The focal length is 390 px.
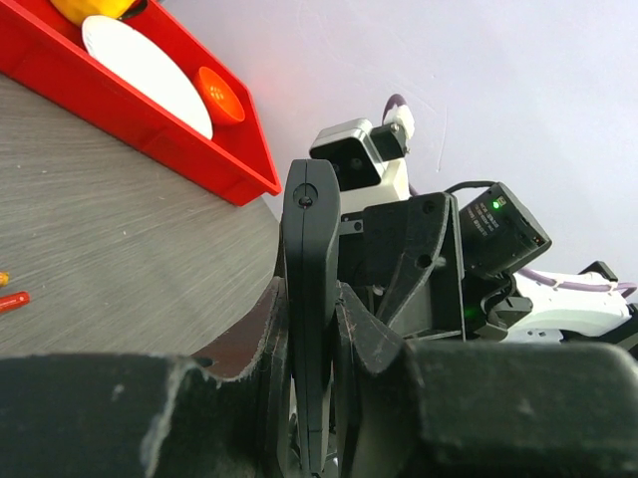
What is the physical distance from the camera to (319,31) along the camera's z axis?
722 mm

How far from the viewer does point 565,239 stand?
28.31 inches

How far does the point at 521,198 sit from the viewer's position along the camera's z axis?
71.9cm

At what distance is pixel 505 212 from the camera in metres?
0.27

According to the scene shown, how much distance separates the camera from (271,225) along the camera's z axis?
0.74 meters

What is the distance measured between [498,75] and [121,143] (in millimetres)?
614

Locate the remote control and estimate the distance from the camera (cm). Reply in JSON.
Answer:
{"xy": [311, 289], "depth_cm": 9.8}

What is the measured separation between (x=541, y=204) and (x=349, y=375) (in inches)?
30.06

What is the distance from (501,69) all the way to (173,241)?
60.8 centimetres

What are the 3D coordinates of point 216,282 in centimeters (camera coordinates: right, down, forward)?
(-13.2, 5.3, 50.2)

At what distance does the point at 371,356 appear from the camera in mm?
76

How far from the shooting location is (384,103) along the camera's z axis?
729 millimetres

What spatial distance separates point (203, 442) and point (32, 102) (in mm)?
484

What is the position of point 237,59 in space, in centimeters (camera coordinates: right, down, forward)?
(-16.3, -36.0, 76.9)

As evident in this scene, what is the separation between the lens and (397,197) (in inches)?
10.27

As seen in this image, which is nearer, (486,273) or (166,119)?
(486,273)

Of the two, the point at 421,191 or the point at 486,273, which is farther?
the point at 421,191

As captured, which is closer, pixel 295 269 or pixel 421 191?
pixel 295 269
